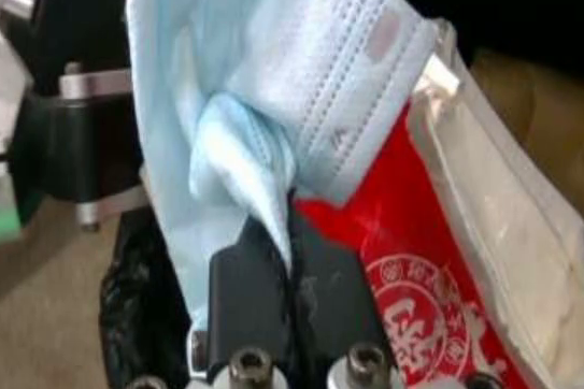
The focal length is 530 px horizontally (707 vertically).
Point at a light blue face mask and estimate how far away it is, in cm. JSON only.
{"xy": [279, 60], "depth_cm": 11.7}
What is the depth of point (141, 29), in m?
0.117
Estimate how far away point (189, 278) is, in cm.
13.9
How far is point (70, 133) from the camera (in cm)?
17.6
